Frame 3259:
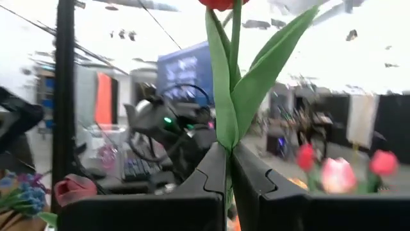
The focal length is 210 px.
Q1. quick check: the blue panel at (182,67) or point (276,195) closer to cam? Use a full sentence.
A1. Of the two, the blue panel at (182,67) and point (276,195), the one nearest the camera is point (276,195).

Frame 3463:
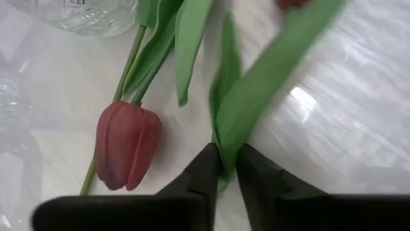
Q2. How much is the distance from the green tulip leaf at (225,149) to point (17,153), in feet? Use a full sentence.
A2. The Euclidean distance from the green tulip leaf at (225,149) to point (17,153) measures 0.5 ft.

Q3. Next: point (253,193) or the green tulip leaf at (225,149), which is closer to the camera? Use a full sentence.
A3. Between point (253,193) and the green tulip leaf at (225,149), the one that comes first in depth is point (253,193).

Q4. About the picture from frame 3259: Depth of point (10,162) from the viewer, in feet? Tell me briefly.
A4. Point (10,162) has a depth from the camera of 3.4 ft.

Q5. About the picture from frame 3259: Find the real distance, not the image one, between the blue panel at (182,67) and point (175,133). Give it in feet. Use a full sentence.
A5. A string stretched from the blue panel at (182,67) to point (175,133) would measure 2.5 ft.

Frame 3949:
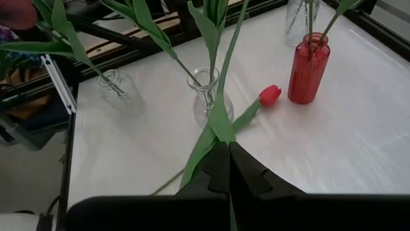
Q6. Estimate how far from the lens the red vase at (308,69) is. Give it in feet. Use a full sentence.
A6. The red vase at (308,69) has a depth from the camera of 1.1 ft.

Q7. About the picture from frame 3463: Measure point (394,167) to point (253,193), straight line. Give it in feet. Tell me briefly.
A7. The distance of point (394,167) from point (253,193) is about 0.2 ft.

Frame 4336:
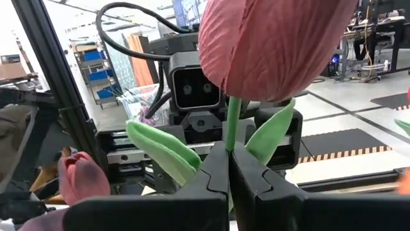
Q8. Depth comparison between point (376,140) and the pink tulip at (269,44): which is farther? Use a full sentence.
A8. Of point (376,140) and the pink tulip at (269,44), the camera is farther from point (376,140).

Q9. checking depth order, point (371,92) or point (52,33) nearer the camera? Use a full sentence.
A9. When point (371,92) and point (52,33) are compared by distance to the camera, the closer is point (52,33).

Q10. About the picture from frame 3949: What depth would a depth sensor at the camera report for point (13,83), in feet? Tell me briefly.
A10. Point (13,83) sits 2.8 ft from the camera.

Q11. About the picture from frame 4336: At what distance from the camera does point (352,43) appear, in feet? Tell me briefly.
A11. Point (352,43) is at a depth of 13.8 ft.

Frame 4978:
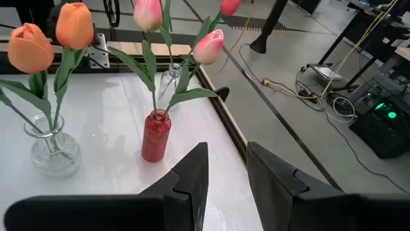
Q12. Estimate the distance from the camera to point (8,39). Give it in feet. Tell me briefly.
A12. In camera coordinates, point (8,39) has a depth of 1.9 ft.

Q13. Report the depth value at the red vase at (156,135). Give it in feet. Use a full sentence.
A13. The photo places the red vase at (156,135) at a depth of 1.3 ft.

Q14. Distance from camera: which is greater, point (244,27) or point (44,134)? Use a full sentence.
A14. Of point (244,27) and point (44,134), the more distant from the viewpoint is point (244,27).

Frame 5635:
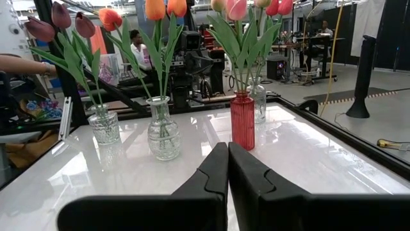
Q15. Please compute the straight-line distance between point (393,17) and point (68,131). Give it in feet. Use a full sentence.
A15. The actual distance between point (393,17) and point (68,131) is close to 20.0 ft.

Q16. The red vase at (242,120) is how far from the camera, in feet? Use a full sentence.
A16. From the lens, the red vase at (242,120) is about 1.5 ft away.

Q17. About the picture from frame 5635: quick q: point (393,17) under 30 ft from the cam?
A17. Yes

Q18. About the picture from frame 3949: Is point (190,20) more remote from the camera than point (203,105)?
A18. Yes

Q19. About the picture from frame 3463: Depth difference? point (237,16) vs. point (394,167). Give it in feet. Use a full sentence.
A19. How much farther point (237,16) is than point (394,167) from the camera: 0.1 ft.

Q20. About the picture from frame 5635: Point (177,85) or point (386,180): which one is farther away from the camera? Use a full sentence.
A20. Of point (177,85) and point (386,180), the more remote from the camera is point (177,85).

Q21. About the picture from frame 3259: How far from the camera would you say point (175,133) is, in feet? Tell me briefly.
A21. The camera sees point (175,133) at a depth of 1.2 ft.

